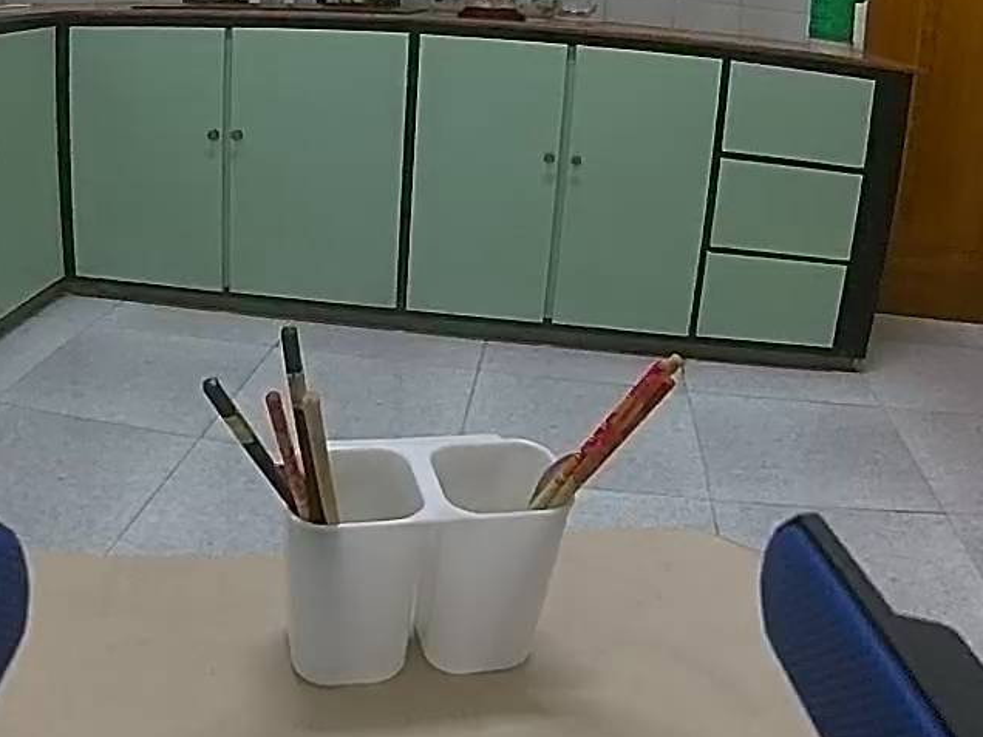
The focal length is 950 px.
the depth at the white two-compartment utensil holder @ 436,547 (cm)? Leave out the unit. 47.4
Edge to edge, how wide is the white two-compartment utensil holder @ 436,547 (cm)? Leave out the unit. 14.1
